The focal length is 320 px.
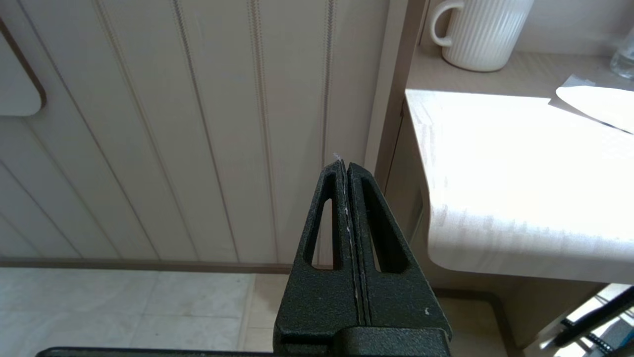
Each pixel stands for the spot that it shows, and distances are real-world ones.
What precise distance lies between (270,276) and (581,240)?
853 millimetres

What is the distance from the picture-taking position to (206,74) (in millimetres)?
562

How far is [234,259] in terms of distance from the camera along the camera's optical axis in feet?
3.290

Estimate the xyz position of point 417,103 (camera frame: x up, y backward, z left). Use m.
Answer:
(0.095, -0.381, -0.119)

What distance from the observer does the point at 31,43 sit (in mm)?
534

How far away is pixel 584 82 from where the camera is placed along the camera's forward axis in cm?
41.0

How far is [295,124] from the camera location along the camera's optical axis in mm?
627

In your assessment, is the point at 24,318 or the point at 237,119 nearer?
the point at 237,119

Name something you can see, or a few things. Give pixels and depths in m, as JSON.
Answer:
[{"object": "bag", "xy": [599, 101], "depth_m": 0.368}]

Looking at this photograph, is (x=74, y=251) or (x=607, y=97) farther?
(x=74, y=251)

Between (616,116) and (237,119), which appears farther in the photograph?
(237,119)

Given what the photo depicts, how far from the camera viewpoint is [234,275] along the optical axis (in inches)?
39.20

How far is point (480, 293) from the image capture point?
1037 mm

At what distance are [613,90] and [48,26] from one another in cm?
81.3

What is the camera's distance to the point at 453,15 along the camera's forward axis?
1.447 feet

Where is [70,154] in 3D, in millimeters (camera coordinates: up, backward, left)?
(65, -712, 550)

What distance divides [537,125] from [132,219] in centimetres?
92.4

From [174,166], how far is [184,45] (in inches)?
11.49
